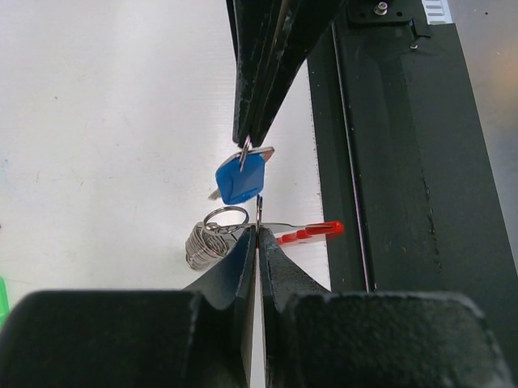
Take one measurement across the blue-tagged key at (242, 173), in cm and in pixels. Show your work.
True size ≈ 2.1 cm
Edge pixels: (219, 167), (263, 180)
Size in pixels = √((263 - 219)² + (180 - 167)²) = 46 px
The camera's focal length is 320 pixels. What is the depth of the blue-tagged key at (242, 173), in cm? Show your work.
Distance from the camera = focal length · true size / size in pixels = 320 · 2.1 / 46 = 14.6 cm
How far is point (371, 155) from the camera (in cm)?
30.6
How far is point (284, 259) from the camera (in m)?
0.105
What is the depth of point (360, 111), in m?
0.319
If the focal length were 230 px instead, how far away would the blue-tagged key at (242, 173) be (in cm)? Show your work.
Distance from the camera = focal length · true size / size in pixels = 230 · 2.1 / 46 = 10.5 cm
